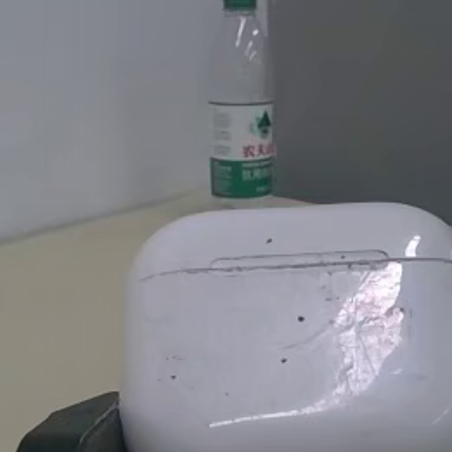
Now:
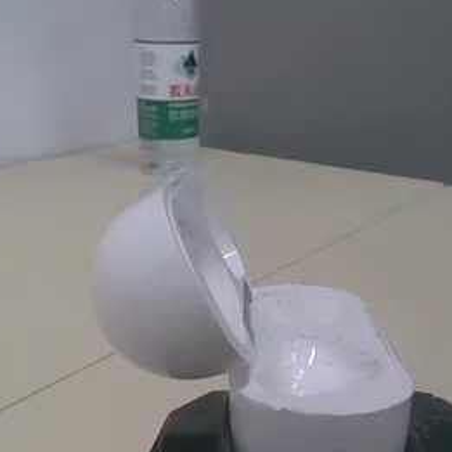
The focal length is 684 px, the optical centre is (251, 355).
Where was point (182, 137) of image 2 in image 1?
[256, 195]
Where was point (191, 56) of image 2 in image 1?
[265, 116]
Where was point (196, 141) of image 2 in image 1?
[269, 196]
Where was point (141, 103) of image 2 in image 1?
[214, 162]
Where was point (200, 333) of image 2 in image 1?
moved
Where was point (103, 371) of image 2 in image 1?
out of view
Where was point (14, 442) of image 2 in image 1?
out of view
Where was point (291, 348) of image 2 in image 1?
moved
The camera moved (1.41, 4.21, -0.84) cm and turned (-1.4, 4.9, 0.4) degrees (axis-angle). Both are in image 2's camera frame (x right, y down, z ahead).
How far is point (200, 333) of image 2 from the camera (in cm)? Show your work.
Match in image 1: it moved, so can't triangulate
Depth ≈ 7.5 cm
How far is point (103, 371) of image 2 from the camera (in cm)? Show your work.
Match in image 1: out of view, so can't triangulate
Depth ≈ 31.2 cm
